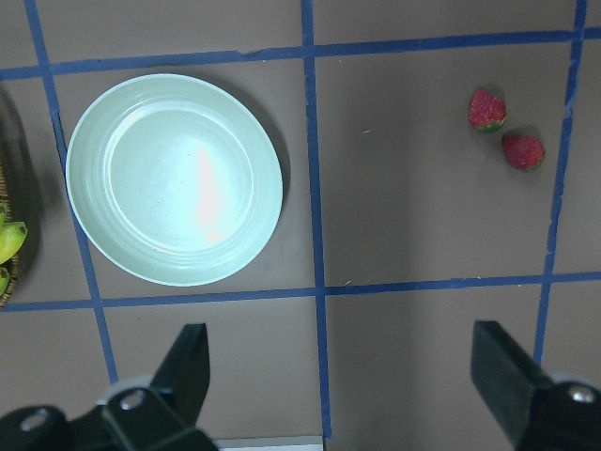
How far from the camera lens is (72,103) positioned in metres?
0.404

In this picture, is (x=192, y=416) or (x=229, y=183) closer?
(x=192, y=416)

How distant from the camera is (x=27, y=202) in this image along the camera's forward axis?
435mm

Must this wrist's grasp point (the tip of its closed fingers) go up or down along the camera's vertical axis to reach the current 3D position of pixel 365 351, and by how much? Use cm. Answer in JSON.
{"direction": "down", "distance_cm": 10.4}

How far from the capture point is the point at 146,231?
1.435 feet

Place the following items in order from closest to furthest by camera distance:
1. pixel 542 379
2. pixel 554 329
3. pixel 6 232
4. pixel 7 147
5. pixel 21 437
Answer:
pixel 21 437 → pixel 542 379 → pixel 6 232 → pixel 7 147 → pixel 554 329

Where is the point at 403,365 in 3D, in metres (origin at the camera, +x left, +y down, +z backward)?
(-0.108, 0.160, -0.496)

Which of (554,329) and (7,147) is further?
(554,329)

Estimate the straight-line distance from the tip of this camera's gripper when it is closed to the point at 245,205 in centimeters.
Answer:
28.3

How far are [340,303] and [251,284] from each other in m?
0.097

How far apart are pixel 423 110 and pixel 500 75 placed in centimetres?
7.5

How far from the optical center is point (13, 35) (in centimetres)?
38.6

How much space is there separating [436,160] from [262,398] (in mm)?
330

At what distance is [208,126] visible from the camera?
1.328 ft

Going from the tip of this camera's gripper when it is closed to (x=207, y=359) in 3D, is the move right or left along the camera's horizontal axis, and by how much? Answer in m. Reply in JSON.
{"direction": "left", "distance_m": 0.044}

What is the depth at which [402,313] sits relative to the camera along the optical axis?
18.68 inches

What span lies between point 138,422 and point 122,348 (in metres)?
0.444

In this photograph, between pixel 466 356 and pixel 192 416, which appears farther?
pixel 466 356

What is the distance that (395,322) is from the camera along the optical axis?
0.478 meters

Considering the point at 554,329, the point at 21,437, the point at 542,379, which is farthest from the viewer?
the point at 554,329

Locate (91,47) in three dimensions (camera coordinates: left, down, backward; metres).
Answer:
(0.193, -0.157, -0.389)

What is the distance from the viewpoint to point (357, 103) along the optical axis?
0.405 metres

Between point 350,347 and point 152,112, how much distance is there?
0.317 m

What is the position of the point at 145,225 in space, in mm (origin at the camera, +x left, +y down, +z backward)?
(162, 2, -436)

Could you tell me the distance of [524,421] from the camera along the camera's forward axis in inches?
4.27

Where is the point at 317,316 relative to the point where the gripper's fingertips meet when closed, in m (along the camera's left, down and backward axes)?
(0.001, 0.061, -0.316)

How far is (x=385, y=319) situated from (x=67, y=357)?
359mm
